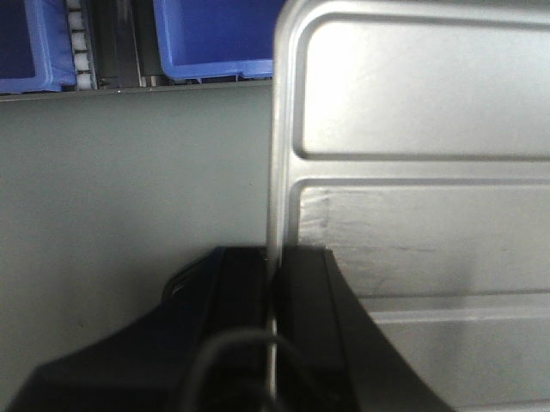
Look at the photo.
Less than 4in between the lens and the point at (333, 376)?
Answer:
Yes
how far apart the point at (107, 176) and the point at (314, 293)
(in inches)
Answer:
36in
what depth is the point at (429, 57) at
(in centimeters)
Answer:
12cm
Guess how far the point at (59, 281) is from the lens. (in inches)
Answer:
38in
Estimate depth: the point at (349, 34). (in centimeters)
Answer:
11cm
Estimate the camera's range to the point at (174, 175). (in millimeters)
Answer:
939mm
